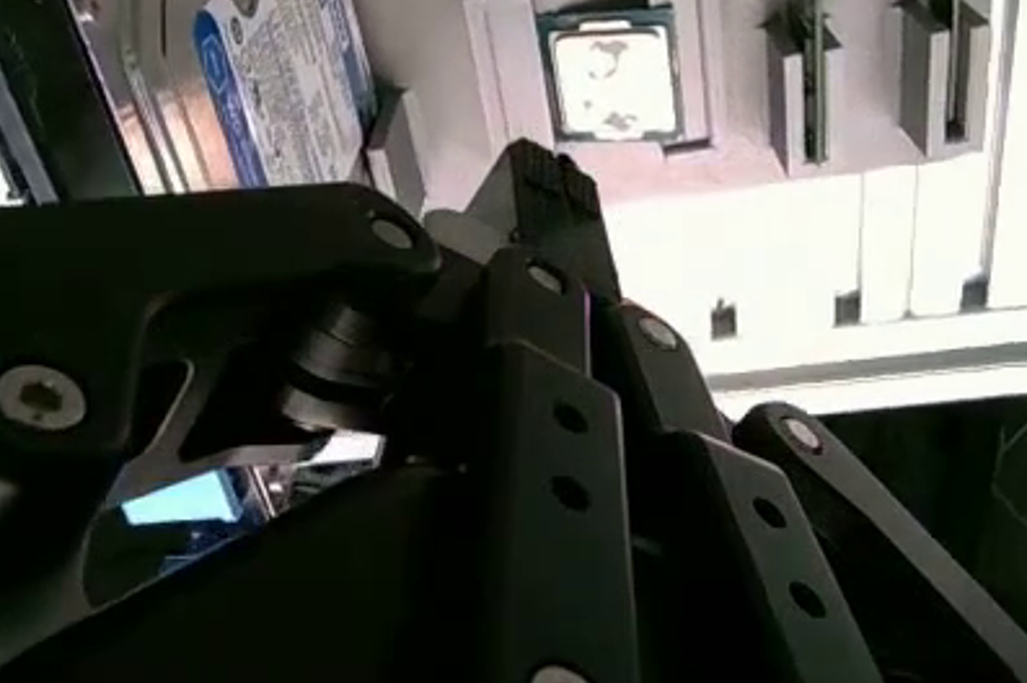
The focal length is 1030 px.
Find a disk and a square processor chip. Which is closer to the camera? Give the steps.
Disk: pixel (278, 34), depth ≈ 20.7 cm
Square processor chip: pixel (609, 81), depth ≈ 27.9 cm
Comparison: 20.7 < 27.9
Closer: disk
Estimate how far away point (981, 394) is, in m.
0.343
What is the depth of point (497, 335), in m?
0.108
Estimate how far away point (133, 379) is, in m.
0.078
